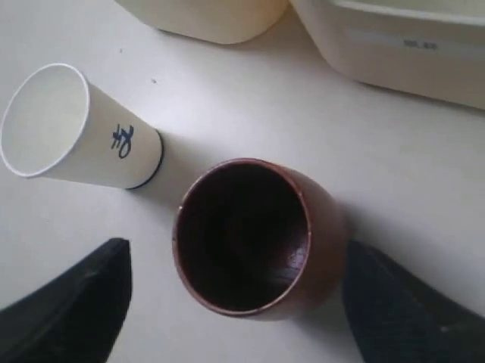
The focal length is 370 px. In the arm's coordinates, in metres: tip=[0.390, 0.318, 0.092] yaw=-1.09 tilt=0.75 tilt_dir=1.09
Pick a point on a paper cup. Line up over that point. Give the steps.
Paper cup: at (64, 130)
Where the gripper would land: (325, 262)
Error right in the picture ≈ -0.175 m
Error up in the picture ≈ 0.090 m
Picture right, in the arm's axes = (cos(yaw), sin(yaw)) = (cos(-1.09), sin(-1.09)) = (0.462, -0.887)
Picture up, in the arm's axes = (-sin(yaw), cos(yaw)) = (0.887, 0.462)
Move = error right * picture right + error up * picture up = -0.175 * (0.462, -0.887) + 0.090 * (0.887, 0.462) = (-0.001, 0.197) m
New position = tip + move = (0.390, 0.318) + (-0.001, 0.197) = (0.389, 0.515) m
Distance to move = sqrt((-0.001)^2 + 0.197^2) = 0.197 m
Lined up already (within 0.02 m)? 0.197 >= 0.02, so no
